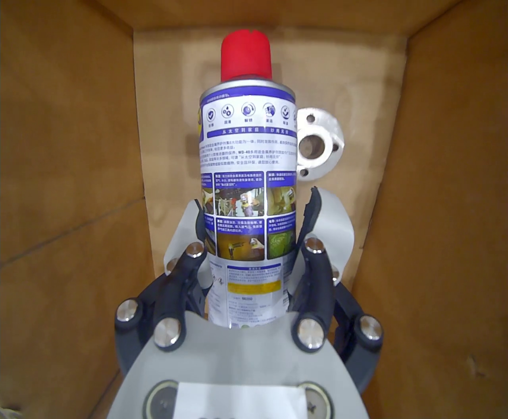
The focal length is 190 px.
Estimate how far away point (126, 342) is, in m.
0.062
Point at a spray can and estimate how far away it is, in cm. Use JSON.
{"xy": [248, 166], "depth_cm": 9.0}
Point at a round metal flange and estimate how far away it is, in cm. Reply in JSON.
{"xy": [320, 145], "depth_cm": 14.1}
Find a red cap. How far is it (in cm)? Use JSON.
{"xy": [246, 55], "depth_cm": 9.7}
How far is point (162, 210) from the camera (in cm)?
19.1
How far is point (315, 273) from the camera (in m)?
0.073
